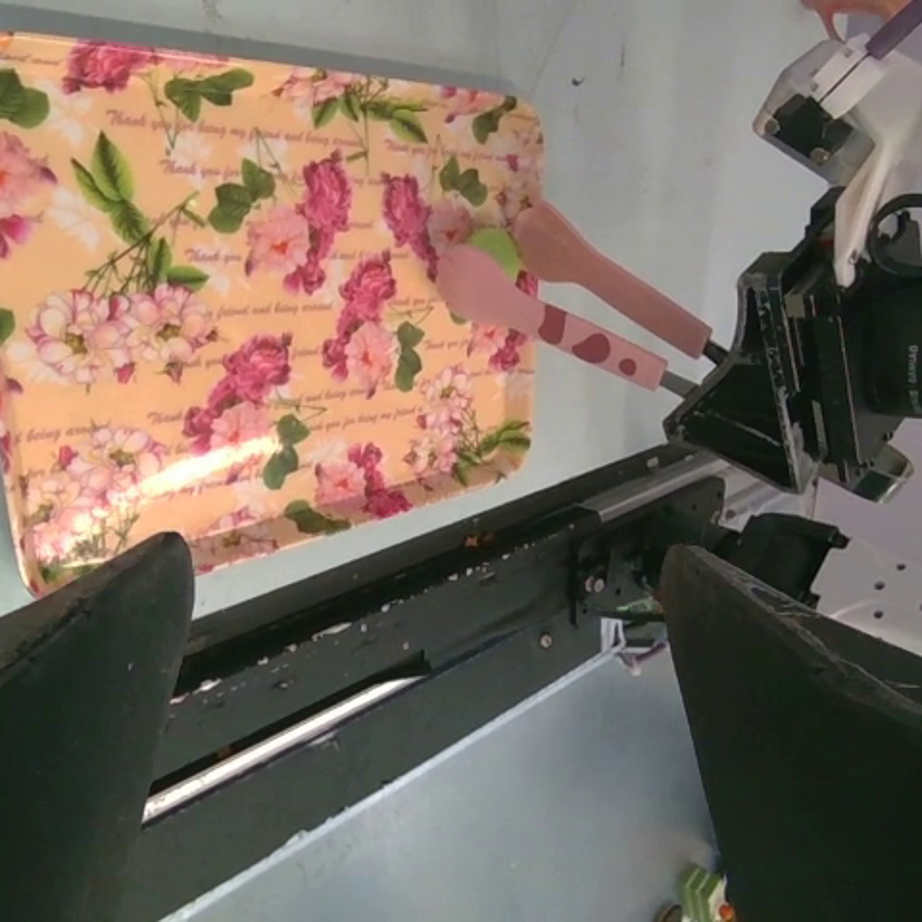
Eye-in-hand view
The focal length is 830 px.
Work out how far left or right the green macaron at x=494, y=250 is from the claw. Roughly is fine. Tell me briefly.
Roughly 4 centimetres to the right.
Forward distance along the gripper's axis, fingertips to the green macaron at x=494, y=250? Roughly is fine. Tell me briefly.
Still 29 centimetres.
